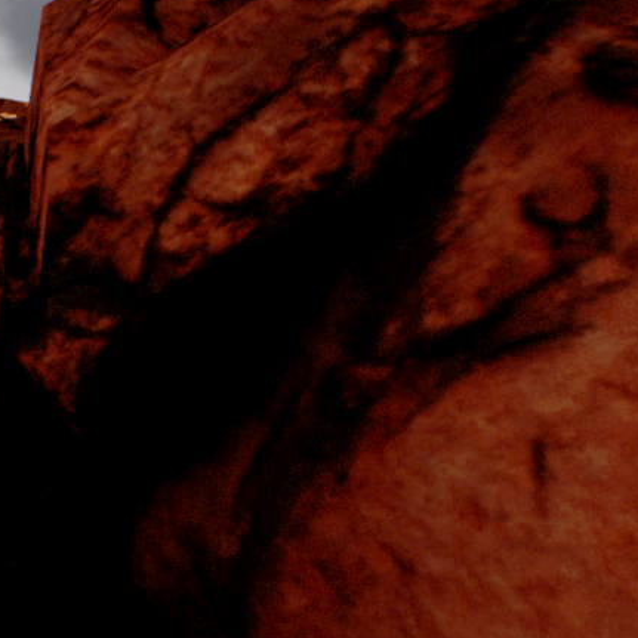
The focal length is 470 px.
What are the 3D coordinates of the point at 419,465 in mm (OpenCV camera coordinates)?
(805, 1185, 3685)

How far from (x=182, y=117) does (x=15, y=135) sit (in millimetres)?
4946

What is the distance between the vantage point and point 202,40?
4733mm

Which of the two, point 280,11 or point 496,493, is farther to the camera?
point 280,11

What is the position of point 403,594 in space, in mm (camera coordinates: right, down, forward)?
(647, 2113, 3419)

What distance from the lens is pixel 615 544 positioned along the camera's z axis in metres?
2.79

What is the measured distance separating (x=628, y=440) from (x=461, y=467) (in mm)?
1089

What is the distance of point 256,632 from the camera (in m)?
4.15

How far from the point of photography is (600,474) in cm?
296

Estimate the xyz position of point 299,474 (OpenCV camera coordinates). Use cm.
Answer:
(-18, 150, 437)

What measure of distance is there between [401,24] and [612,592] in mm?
4430

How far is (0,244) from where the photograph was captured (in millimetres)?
6002

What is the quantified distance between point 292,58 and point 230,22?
0.69m

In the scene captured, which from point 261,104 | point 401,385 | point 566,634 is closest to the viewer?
point 566,634

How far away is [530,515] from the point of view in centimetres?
310

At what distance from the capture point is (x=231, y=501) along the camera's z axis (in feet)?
16.0

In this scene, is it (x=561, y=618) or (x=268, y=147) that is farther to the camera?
(x=268, y=147)

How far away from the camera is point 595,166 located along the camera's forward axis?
11.9 feet

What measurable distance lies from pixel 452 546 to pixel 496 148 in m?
3.22

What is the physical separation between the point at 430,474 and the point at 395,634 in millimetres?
1223

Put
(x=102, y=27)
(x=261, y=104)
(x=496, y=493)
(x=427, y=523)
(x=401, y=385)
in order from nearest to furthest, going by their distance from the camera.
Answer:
(x=496, y=493), (x=427, y=523), (x=401, y=385), (x=261, y=104), (x=102, y=27)

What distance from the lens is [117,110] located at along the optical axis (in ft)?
15.9

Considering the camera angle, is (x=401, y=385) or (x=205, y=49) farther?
(x=205, y=49)
